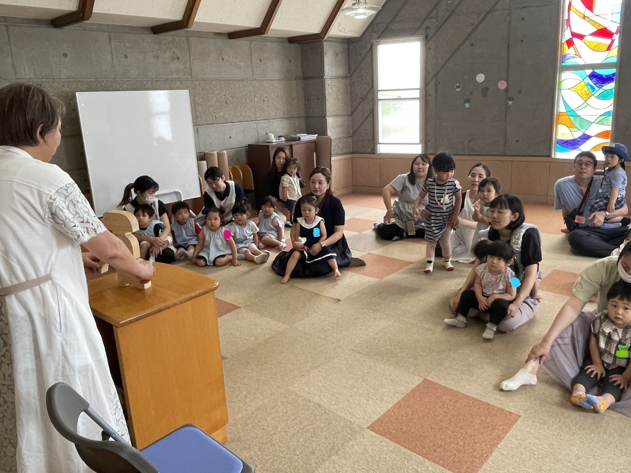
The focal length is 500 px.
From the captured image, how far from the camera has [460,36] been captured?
7548mm

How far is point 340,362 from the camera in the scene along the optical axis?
10.6ft

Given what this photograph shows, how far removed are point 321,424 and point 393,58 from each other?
707 cm

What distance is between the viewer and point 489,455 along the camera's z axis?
91.3 inches

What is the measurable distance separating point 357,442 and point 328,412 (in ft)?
0.96

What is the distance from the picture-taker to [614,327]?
2.61m

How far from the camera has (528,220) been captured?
6.60 m

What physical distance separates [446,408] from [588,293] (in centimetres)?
97

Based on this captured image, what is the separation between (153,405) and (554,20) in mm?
7138

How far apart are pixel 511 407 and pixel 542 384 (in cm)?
32

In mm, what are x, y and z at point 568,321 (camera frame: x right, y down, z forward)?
(1354, 453, 2660)

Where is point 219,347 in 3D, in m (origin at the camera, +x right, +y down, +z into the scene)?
(-0.45, 0.52, 2.40)

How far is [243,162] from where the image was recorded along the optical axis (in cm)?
771

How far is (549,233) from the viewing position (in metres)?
5.98

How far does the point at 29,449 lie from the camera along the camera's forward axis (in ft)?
5.71

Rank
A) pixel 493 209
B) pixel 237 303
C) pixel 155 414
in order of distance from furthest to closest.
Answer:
pixel 237 303 > pixel 493 209 > pixel 155 414

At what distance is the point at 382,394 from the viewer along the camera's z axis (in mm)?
2857

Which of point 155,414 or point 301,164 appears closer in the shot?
point 155,414

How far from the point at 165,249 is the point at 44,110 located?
154 inches

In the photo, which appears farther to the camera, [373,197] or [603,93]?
[373,197]

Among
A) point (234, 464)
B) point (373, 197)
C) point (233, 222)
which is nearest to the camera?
point (234, 464)

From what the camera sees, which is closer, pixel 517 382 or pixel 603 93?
pixel 517 382

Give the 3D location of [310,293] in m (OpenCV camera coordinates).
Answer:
(-0.04, 0.49, 4.44)
